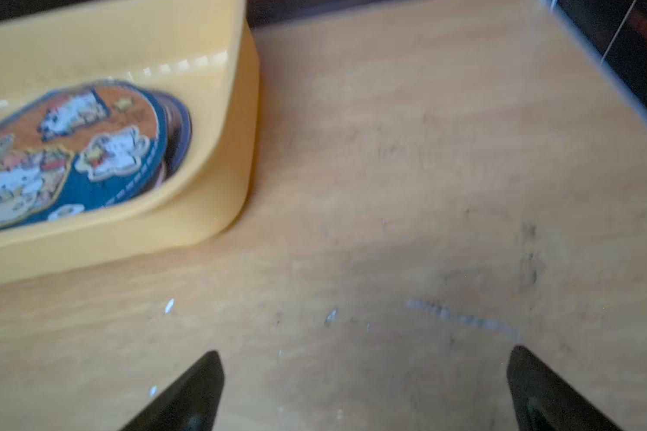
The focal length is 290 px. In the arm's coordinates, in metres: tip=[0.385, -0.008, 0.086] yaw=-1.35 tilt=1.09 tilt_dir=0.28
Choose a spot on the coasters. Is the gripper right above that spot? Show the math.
Coasters: at (50, 157)
Where the gripper would land: (372, 387)
Error right in the picture ≈ -0.257 m
Error up in the picture ≈ 0.150 m
Picture right, in the arm's axes = (cos(yaw), sin(yaw)) = (cos(-1.35), sin(-1.35)) = (0.219, -0.976)
Picture up, in the arm's axes = (-sin(yaw), cos(yaw)) = (0.976, 0.219)
Move = error right · picture right + error up · picture up = -0.257 · (0.219, -0.976) + 0.150 · (0.976, 0.219) = (0.090, 0.284) m
New position = tip + move = (0.385, -0.008) + (0.090, 0.284) = (0.475, 0.276) m
Length of the move = √(0.090² + 0.284²) = 0.298 m
Lined up (within 0.02 m)? 0.298 ≥ 0.02, so no
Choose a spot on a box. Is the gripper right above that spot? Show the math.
Box: at (207, 192)
Where the gripper would land: (372, 387)
Error right in the picture ≈ -0.090 m
Error up in the picture ≈ 0.088 m
Picture right, in the arm's axes = (cos(yaw), sin(yaw)) = (cos(-1.35), sin(-1.35)) = (0.219, -0.976)
Picture up, in the arm's axes = (-sin(yaw), cos(yaw)) = (0.976, 0.219)
Move = error right · picture right + error up · picture up = -0.090 · (0.219, -0.976) + 0.088 · (0.976, 0.219) = (0.066, 0.107) m
New position = tip + move = (0.385, -0.008) + (0.066, 0.107) = (0.451, 0.099) m
Length of the move = √(0.066² + 0.107²) = 0.126 m
Lined up (within 0.02 m)? 0.126 ≥ 0.02, so no
